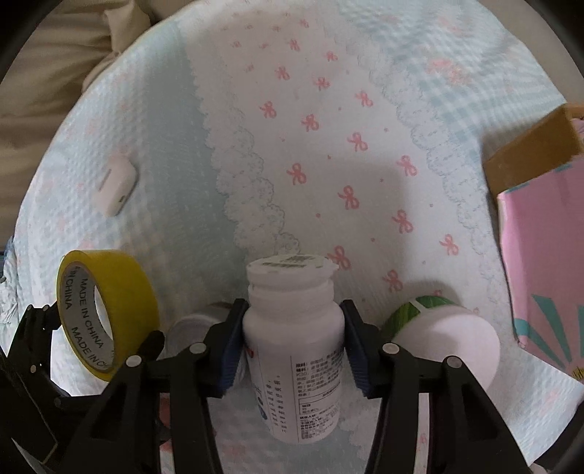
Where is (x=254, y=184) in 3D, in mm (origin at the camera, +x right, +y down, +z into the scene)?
(-24, -39, 136)

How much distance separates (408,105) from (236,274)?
16.6cm

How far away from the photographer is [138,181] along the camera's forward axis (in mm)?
156

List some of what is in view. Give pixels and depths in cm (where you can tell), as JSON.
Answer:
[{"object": "white lid", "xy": [442, 343]}, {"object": "white pill bottle", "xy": [296, 350], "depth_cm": 7.8}, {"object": "pink cardboard box", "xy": [544, 248]}]

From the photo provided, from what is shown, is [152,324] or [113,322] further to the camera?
[152,324]

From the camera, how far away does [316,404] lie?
81mm

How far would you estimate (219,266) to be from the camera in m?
0.137

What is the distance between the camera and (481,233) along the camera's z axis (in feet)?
0.350

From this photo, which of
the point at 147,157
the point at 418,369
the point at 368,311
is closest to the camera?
the point at 418,369

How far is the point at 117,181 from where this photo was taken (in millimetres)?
152

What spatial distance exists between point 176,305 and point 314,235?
4.29 inches

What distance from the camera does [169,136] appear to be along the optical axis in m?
0.152

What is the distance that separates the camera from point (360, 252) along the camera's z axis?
122 millimetres

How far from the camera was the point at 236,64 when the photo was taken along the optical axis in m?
0.146

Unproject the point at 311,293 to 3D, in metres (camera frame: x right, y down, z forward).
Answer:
(0.007, 0.018, 0.082)

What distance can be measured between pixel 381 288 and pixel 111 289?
0.476 feet

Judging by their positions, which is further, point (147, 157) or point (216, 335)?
point (147, 157)

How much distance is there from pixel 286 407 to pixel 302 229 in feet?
0.311
